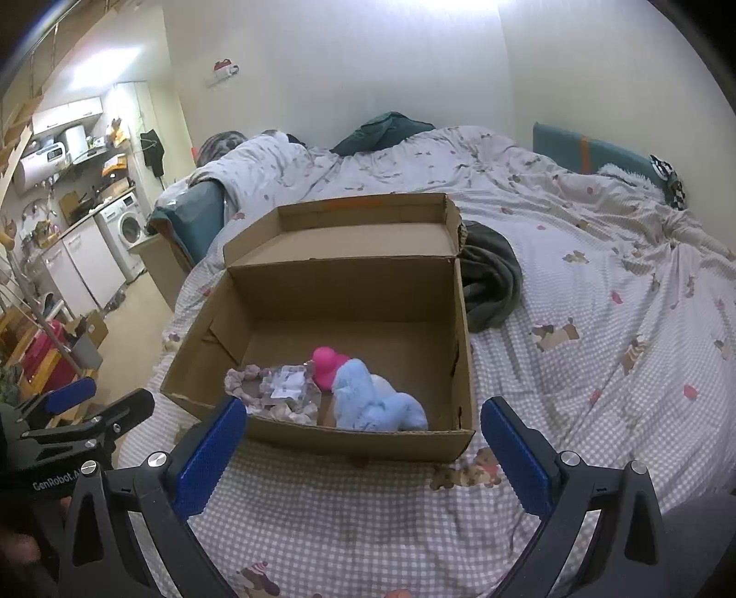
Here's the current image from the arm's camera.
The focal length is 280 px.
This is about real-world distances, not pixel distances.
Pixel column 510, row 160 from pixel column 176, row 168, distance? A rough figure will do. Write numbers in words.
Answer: three hundred sixty-one centimetres
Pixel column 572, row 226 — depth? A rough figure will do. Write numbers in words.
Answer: forty-eight centimetres
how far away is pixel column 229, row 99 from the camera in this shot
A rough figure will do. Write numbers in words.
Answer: one hundred twenty-one centimetres
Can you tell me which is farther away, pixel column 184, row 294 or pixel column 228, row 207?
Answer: pixel column 228, row 207
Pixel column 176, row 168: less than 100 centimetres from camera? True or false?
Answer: false
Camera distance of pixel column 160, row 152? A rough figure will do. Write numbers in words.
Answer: two hundred twenty-one centimetres
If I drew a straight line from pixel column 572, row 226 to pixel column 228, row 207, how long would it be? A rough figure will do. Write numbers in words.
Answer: ninety-one centimetres
